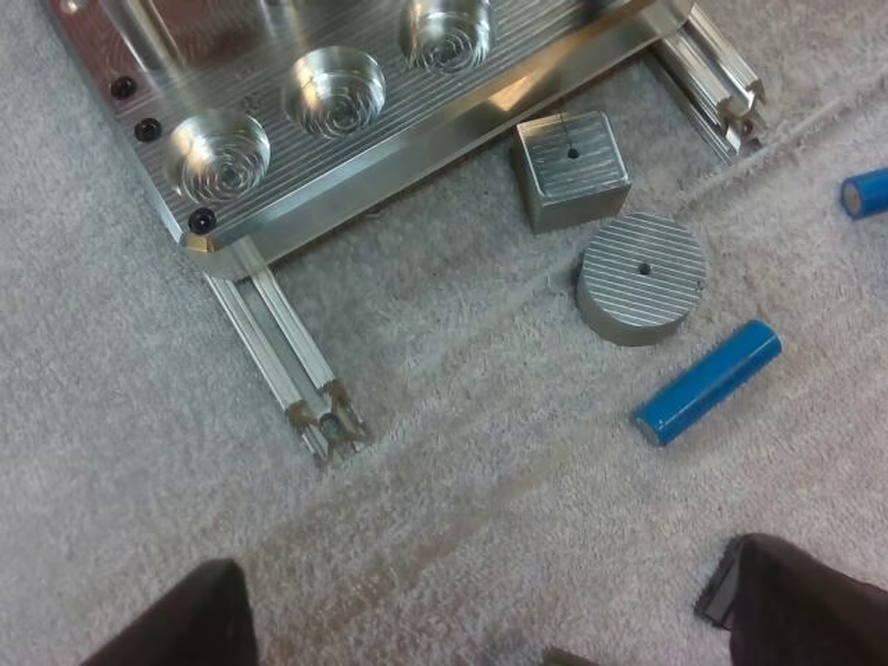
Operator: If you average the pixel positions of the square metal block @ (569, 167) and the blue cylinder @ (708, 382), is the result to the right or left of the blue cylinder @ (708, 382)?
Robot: Left
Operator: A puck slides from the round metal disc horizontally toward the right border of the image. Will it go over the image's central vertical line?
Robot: No
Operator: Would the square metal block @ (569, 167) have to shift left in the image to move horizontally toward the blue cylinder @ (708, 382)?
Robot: No
